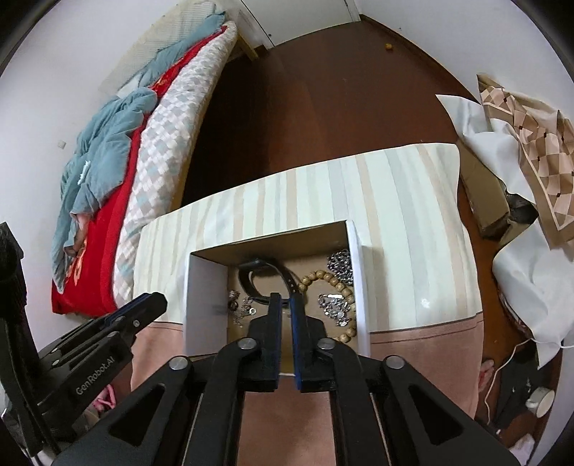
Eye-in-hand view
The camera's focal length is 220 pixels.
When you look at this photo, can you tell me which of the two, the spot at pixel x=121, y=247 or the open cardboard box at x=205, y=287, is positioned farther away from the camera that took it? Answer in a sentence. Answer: The spot at pixel x=121, y=247 is more distant.
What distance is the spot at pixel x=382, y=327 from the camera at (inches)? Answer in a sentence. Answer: It's roughly 7.6 in from the lens.
